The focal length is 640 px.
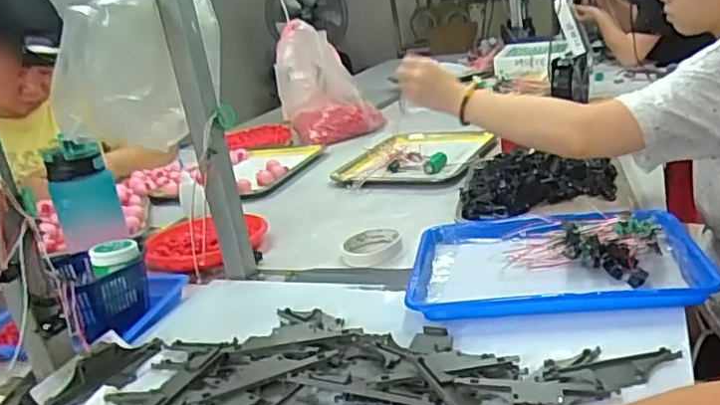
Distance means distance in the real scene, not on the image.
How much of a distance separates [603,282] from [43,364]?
1.959 ft

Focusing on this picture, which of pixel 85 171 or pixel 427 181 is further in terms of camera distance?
pixel 427 181

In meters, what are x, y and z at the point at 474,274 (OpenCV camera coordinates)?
(0.139, 0.087, 0.751)

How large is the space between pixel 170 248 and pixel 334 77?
816 mm

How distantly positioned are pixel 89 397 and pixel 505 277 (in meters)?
0.456

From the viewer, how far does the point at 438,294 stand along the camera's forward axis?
0.707m

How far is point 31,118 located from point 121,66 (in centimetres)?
80.8

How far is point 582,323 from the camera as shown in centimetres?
62.9

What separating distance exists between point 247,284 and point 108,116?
0.262 meters

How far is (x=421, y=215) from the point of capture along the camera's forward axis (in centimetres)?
102.9

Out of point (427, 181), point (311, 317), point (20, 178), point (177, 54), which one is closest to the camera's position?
point (311, 317)

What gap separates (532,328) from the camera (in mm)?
640

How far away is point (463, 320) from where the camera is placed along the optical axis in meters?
0.666

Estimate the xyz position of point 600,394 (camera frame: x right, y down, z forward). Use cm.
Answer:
(20.2, 16.2, 50.8)

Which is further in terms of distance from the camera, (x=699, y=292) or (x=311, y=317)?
(x=311, y=317)

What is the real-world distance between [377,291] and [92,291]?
0.327 metres

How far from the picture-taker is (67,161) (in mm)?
883

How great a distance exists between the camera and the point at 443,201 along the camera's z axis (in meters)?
1.070

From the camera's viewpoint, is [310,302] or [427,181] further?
[427,181]

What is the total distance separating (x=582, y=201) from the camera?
970mm

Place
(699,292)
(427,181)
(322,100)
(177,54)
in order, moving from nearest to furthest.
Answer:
(699,292)
(177,54)
(427,181)
(322,100)

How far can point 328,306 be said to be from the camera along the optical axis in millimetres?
768

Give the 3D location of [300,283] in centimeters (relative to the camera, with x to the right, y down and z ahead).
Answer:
(-7.5, 10.6, 83.6)
